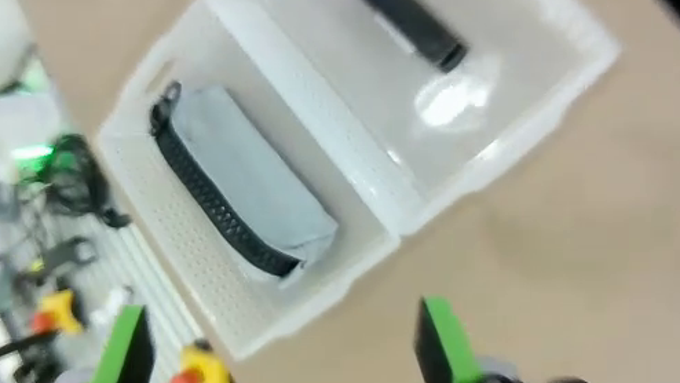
In the depth comparison of the black stapler near column 404, row 14 and the grey pouch near column 238, row 179, the closer one is the black stapler.
The estimate for the length of the grey pouch near column 238, row 179 is 194 millimetres.
